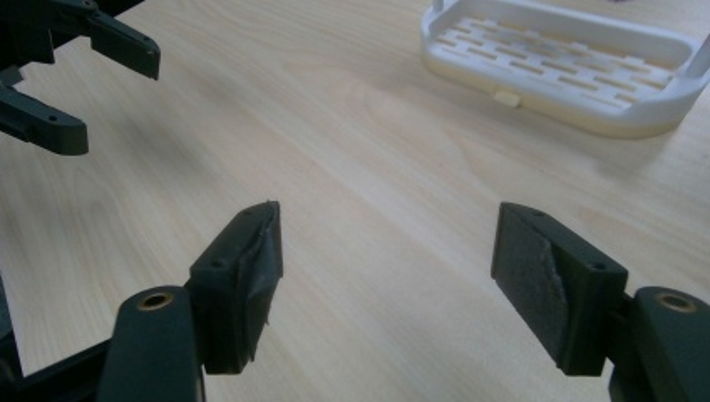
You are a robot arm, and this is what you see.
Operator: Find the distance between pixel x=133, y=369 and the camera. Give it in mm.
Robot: 50
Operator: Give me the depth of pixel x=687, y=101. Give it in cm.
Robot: 17.6
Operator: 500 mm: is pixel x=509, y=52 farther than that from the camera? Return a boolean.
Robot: false
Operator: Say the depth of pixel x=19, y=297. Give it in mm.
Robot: 218
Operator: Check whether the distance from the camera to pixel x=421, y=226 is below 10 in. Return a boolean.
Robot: true
